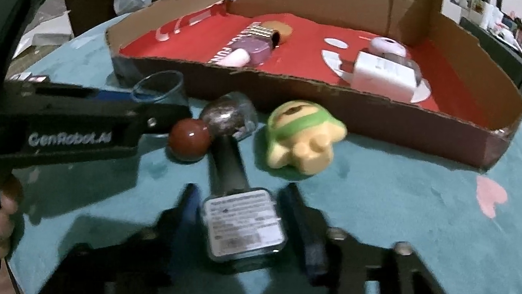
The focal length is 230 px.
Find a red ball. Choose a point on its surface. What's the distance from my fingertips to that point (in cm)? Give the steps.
Where the fingertips would meet: pixel (242, 195), depth ≈ 12.9 cm
Red ball: pixel (189, 137), depth ≈ 13.2 cm
Forward = object depth − fingertip depth = 13.2 − 12.9 = 0.3 cm
Right of the fingertips ≈ -3.0 cm
Down from the fingertips ≈ -3.3 cm
Straight-line distance = √(forward² + right² + down²) = √(0.3² + (-3.0)² + (-3.3)²) = 4.5 cm
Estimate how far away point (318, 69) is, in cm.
21.7
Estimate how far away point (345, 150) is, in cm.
14.4
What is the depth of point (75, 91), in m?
0.133
